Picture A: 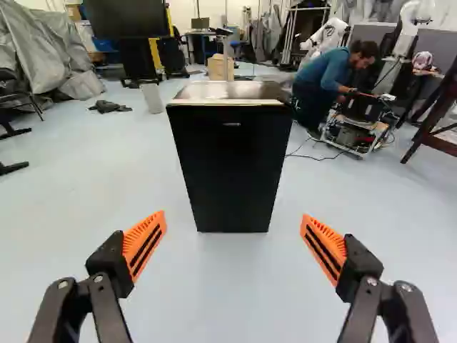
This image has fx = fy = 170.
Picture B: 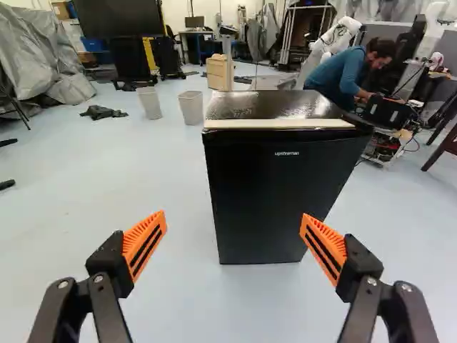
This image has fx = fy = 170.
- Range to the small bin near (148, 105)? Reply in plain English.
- 229.4 centimetres, roughly.
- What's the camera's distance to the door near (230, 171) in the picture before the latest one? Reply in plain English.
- Its depth is about 75.4 centimetres.
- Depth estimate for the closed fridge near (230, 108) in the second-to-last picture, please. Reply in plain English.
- Roughly 58.4 centimetres.
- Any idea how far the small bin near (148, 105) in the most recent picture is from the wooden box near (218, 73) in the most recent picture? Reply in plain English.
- 169.4 centimetres or so.
